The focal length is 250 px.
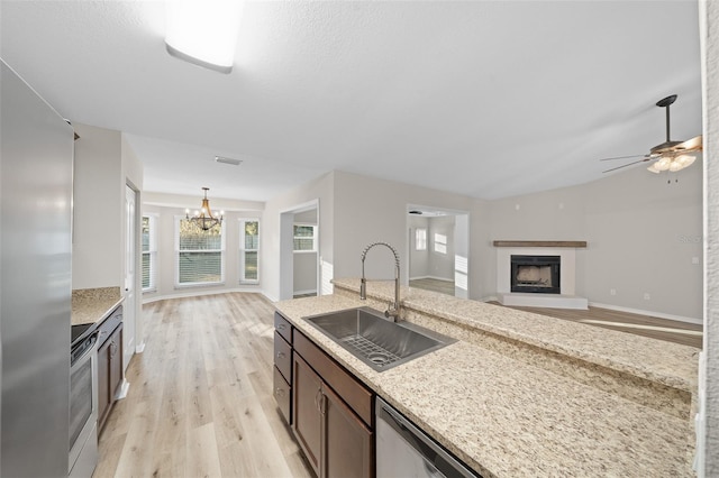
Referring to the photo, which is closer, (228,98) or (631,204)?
(228,98)

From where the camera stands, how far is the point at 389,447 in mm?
902

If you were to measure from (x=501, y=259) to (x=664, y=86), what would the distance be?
414cm

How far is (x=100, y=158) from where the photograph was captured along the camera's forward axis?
2191 mm

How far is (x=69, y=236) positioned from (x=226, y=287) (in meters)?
6.06

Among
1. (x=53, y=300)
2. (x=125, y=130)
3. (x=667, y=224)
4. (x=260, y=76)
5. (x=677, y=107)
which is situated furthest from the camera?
(x=667, y=224)

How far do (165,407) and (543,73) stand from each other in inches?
162

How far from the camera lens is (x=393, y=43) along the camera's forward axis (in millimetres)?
1538

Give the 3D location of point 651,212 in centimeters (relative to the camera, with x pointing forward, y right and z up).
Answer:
(488, 566, 51)

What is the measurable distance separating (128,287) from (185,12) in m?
2.76

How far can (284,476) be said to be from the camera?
152 cm

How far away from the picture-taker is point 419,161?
11.0ft

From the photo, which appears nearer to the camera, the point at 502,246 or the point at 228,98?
the point at 228,98

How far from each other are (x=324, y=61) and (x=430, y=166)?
2338 millimetres

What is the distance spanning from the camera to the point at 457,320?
132cm

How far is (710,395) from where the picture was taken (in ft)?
1.02

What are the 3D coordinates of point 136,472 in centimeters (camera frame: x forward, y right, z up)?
(153, -136, -143)

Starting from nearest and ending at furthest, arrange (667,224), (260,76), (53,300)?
(53,300) < (260,76) < (667,224)

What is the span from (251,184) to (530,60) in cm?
405

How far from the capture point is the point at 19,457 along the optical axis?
0.63 metres

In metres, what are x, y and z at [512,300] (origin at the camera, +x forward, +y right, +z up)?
(5.67, 3.46, -1.38)

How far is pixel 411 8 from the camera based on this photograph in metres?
1.34

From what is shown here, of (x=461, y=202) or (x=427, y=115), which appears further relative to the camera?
(x=461, y=202)
